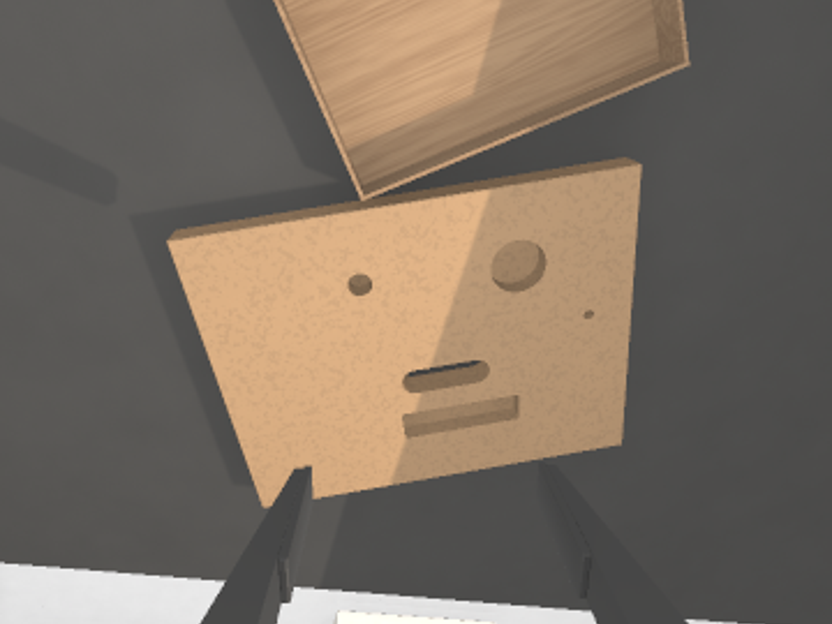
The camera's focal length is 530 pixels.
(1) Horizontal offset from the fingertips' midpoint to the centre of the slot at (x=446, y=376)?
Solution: 4 centimeters
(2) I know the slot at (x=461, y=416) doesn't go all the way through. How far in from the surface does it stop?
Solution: 1 centimeter
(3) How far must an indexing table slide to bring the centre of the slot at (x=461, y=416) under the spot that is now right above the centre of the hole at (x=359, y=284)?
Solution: 10 centimeters
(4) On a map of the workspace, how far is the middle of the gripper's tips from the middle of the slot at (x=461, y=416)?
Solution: 7 centimeters
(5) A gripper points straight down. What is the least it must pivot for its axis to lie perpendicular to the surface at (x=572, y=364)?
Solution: 0 deg
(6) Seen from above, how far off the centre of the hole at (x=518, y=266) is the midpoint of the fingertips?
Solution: 7 centimeters
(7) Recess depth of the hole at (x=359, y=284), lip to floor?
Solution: 1 centimeter
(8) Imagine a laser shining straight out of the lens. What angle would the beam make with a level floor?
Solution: 62 deg
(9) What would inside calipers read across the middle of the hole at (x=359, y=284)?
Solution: 1 centimeter
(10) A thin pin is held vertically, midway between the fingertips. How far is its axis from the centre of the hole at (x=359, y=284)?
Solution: 3 centimeters
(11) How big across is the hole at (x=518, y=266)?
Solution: 3 centimeters
